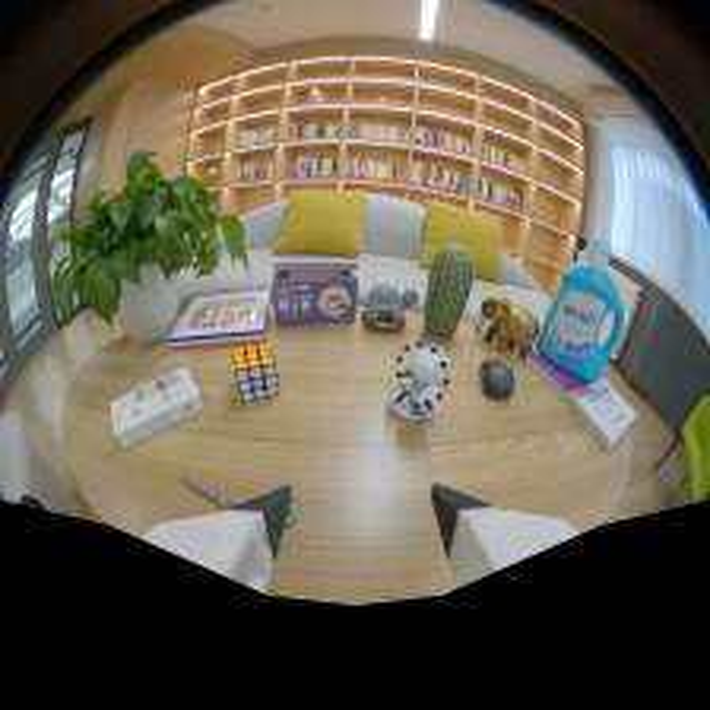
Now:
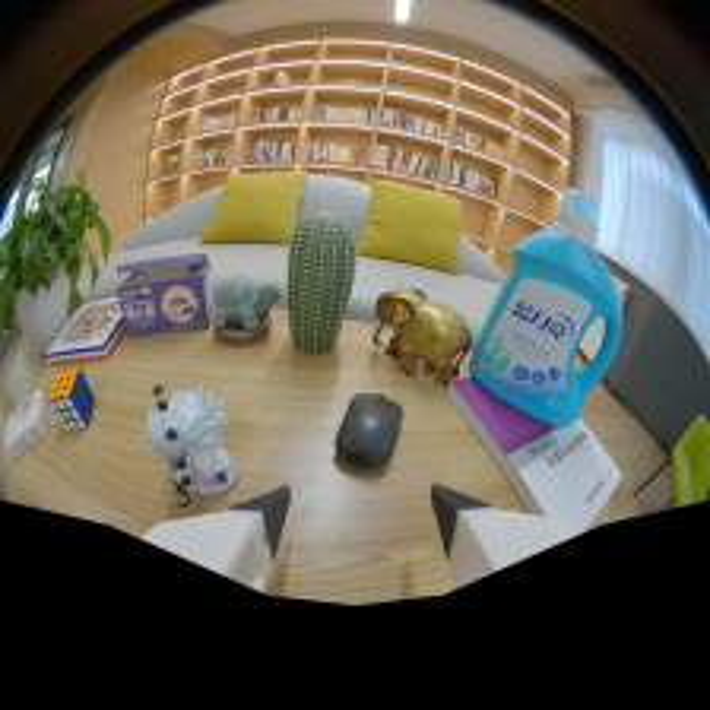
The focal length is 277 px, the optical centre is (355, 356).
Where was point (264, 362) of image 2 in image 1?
[413, 344]
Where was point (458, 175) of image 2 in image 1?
[486, 190]
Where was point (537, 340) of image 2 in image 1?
[577, 326]
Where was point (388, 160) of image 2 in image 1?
[423, 176]
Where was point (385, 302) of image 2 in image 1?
[489, 304]
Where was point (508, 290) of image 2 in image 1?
[559, 297]
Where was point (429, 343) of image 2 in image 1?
[517, 330]
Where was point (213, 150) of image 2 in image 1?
[253, 164]
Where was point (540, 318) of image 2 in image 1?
[578, 313]
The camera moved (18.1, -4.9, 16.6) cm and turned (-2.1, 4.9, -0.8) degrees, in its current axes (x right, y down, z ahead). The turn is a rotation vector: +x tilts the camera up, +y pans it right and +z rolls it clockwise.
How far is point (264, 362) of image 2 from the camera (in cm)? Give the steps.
Same point in image 1: (413, 344)
Lens distortion: small
Corrected for the turn = (413, 344) rotated by (2.1, -4.9, 0.8) degrees = (389, 335)
Disparity in x = 389 - 264 = 125 px
Pixels from centre = 389 - 355 = 34 px
Depth = (focal length * move right - pixels from centre * move ahead) / disparity = (277 * 18.1 - 34 * 16.6) / 125 = (5013.7 - 564.4) / 125 = 4449.3 / 125 = 35.6 cm
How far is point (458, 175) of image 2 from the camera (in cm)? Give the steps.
Same point in image 1: (486, 190)
Lens distortion: too large to triangulate
Estimated depth ≈ 183.7 cm
